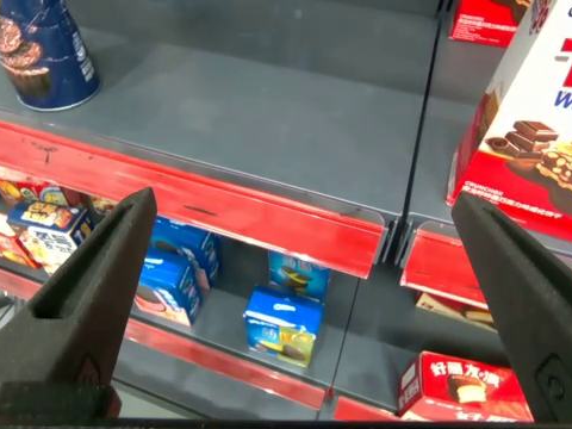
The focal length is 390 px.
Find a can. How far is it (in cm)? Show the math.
Position in the image: (31, 28)
Edge pixels: (2, 63), (75, 26)
Apparent span = √((75 − 2)² + (63 − 26)²) = 82 px
Real span ≈ 6.0 cm
Distance = focal length × real span / apparent span = 390 × 6.0 / 82 = 28.5 cm
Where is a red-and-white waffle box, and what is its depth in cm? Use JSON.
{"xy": [454, 387], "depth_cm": 47.2}
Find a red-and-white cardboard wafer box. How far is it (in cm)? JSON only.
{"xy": [560, 153], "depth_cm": 19.6}
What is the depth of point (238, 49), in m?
0.381
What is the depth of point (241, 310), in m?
0.639
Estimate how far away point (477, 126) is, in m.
0.237
